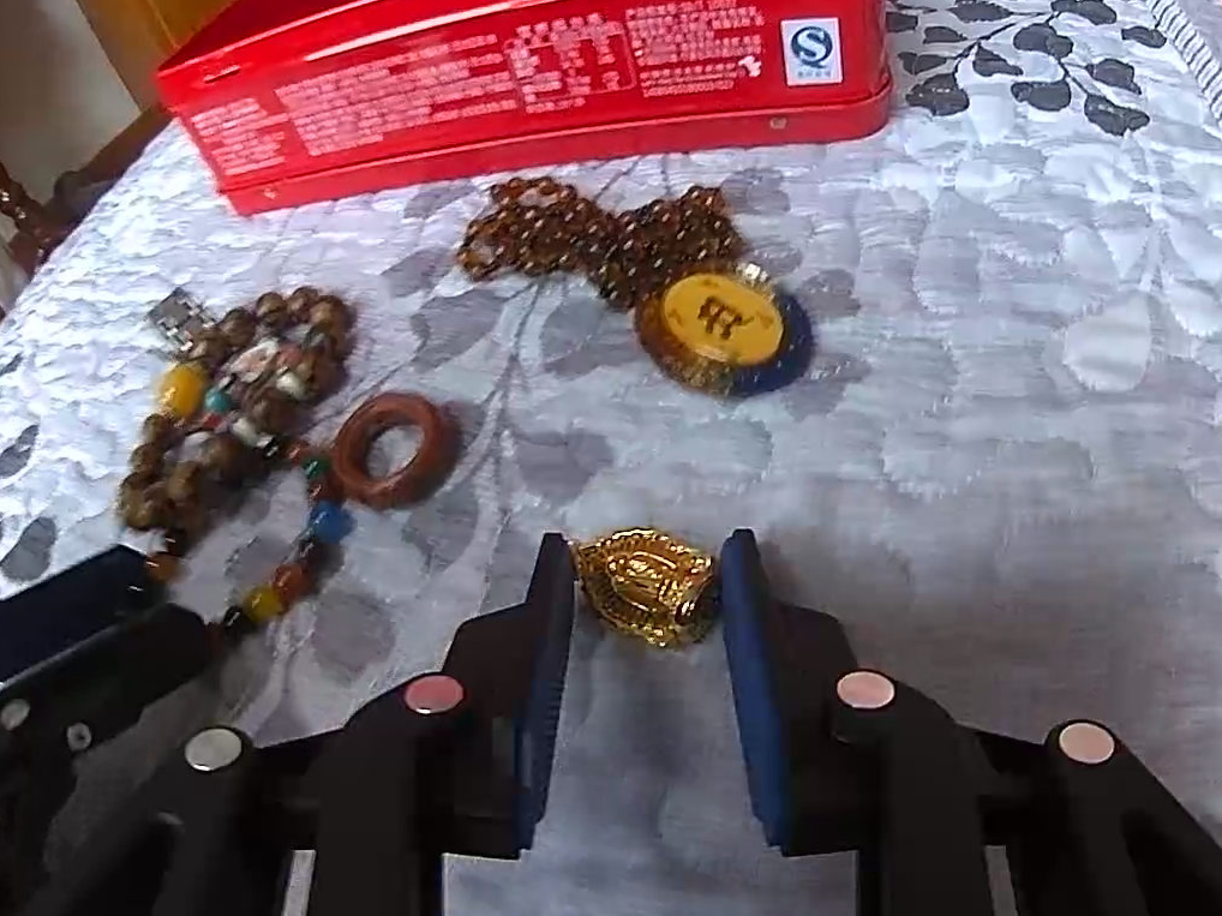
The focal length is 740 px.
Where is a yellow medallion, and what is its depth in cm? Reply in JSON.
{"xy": [723, 329], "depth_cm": 15.5}
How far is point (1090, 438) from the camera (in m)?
0.127
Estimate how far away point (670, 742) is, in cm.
11.0
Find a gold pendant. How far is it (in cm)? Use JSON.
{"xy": [651, 586], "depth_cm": 12.0}
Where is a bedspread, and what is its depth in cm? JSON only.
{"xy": [1127, 389], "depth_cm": 13.1}
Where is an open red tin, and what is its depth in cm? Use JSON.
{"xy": [526, 61], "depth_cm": 19.3}
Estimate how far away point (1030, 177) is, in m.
0.176
